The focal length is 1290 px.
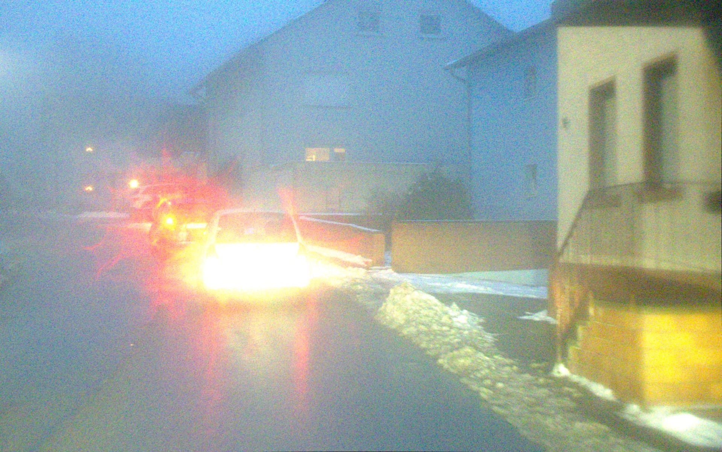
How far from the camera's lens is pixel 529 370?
37.9ft

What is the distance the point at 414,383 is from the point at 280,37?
3839 cm

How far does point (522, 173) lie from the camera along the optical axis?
3787 centimetres

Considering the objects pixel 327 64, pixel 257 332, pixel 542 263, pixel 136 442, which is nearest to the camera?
pixel 136 442

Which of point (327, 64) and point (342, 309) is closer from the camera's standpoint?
point (342, 309)

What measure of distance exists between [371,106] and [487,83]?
29.7ft

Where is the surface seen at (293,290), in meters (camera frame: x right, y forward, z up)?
(-0.90, 17.85, -0.94)

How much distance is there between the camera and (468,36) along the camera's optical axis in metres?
50.4

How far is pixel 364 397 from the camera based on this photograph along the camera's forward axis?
10285 millimetres

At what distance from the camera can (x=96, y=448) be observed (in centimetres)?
813

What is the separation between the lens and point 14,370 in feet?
39.0

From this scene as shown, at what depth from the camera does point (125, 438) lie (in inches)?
336

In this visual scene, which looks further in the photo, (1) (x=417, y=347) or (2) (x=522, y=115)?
(2) (x=522, y=115)

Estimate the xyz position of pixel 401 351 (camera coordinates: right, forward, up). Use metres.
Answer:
(0.44, 13.33, -1.34)

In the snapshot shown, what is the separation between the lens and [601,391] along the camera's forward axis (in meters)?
10.3

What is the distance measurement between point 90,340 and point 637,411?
711 cm

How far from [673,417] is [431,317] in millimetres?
6584

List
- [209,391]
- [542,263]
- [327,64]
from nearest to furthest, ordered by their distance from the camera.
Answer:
1. [209,391]
2. [542,263]
3. [327,64]

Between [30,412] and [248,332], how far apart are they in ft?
27.1

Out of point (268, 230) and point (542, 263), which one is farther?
point (542, 263)

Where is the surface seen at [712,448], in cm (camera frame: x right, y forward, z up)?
(233, 850, -149)

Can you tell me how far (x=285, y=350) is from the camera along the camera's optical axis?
17.9 metres

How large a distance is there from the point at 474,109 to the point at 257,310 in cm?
3347
